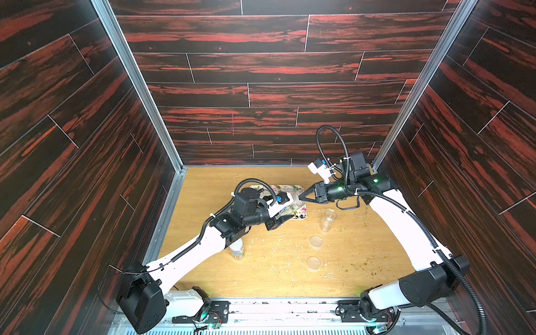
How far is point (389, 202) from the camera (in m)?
0.478
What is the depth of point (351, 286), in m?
0.815
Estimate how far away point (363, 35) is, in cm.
73.2
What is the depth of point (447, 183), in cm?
75.3
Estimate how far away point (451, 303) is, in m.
0.756
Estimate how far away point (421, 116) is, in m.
0.886
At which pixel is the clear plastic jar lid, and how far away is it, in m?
(316, 242), 0.924 m
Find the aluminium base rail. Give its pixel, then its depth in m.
(259, 316), 0.750 m
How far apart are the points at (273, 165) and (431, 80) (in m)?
0.812
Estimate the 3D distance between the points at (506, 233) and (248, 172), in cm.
102.5
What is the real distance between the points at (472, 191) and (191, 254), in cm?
86.8
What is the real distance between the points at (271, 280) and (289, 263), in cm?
10.0
